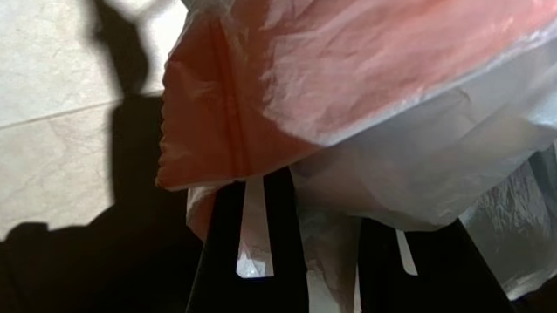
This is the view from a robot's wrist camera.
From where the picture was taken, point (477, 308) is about 84 millimeters away.
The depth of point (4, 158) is 424 millimeters.
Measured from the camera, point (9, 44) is 367 millimeters away.
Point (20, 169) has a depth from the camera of 438 millimeters.
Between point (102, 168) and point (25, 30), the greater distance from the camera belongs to point (102, 168).
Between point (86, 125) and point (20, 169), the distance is 63 millimeters.
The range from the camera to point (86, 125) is 438 millimeters.
